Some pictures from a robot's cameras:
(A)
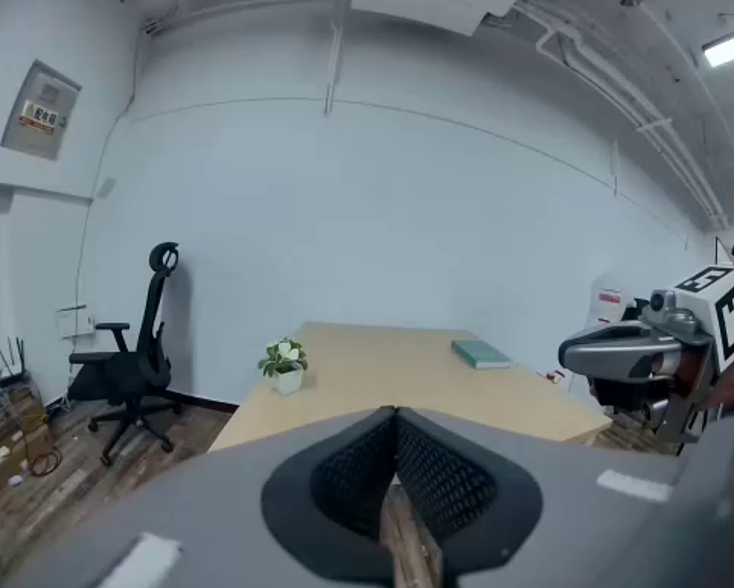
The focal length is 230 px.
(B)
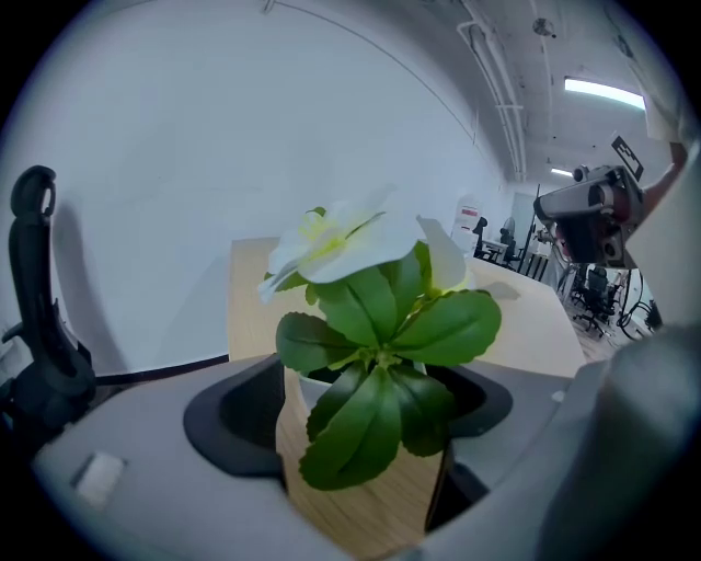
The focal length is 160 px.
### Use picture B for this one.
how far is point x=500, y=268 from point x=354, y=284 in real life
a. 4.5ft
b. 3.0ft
b.

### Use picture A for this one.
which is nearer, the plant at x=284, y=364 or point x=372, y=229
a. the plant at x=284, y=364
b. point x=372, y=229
a.

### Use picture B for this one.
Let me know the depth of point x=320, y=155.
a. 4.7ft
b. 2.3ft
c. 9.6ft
b.

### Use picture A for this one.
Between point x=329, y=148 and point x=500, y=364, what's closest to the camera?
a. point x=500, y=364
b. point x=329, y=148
a.

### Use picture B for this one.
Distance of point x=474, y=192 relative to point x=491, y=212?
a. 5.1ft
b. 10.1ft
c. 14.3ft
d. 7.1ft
a.

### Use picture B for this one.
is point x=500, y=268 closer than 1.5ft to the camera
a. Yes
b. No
b.

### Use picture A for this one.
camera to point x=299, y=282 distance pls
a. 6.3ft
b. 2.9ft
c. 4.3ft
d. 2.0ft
c.

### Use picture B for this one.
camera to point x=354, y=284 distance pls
0.2ft

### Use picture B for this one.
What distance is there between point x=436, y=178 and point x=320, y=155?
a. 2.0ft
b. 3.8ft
b.

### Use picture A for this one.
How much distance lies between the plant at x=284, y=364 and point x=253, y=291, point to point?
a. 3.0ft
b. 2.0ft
a.

